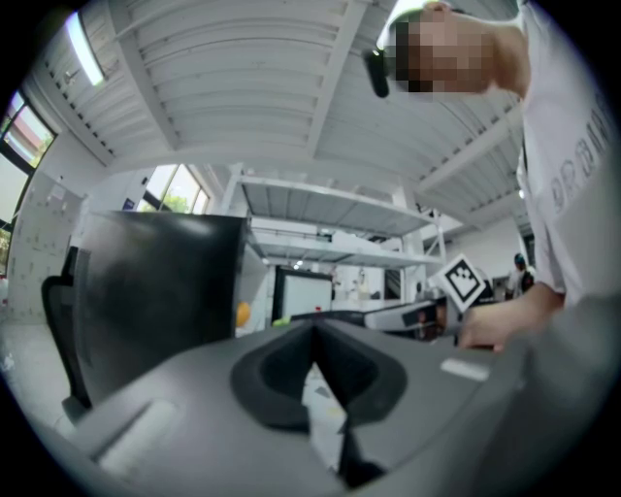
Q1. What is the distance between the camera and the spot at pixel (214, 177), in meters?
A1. Approximately 4.452 meters.

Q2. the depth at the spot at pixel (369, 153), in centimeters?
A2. Around 170.7 centimeters.

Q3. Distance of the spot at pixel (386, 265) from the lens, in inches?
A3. Maybe 57.6 inches.

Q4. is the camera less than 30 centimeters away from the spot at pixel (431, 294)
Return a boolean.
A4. true

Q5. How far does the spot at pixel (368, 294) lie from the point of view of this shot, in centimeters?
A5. Roughly 382.4 centimeters.

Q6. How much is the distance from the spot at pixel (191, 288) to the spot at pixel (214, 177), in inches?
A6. 239.8 inches or so.

